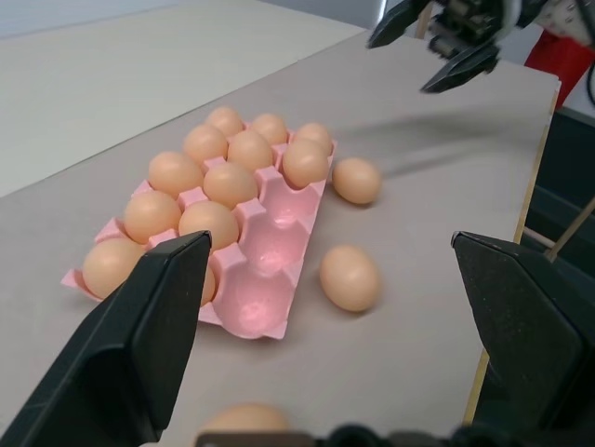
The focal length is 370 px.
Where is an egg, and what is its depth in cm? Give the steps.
Position in the image: (350, 275)
Edge pixels: (326, 254), (374, 303)
Apparent size = sqrt((374 - 326)^2 + (303 - 254)^2) = 69 px
Actual size ≈ 4.4 cm
Depth = focal length * actual size / apparent size = 370 * 4.4 / 69 = 23.6 cm
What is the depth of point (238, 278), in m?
0.226
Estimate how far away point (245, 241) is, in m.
0.253
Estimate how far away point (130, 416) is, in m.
0.064
